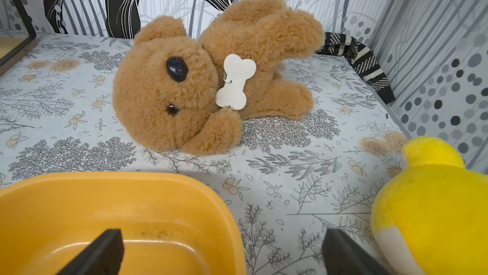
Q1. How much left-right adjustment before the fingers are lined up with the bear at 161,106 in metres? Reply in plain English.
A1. 0.056 m to the left or so.

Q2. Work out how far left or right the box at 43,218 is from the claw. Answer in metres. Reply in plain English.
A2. 0.124 m to the left.

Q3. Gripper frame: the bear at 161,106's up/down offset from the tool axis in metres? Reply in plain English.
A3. Offset is 0.002 m up.

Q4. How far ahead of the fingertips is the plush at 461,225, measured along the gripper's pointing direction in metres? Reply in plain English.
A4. Estimated 0.030 m.

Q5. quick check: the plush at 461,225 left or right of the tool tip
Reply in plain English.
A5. I'd say right.

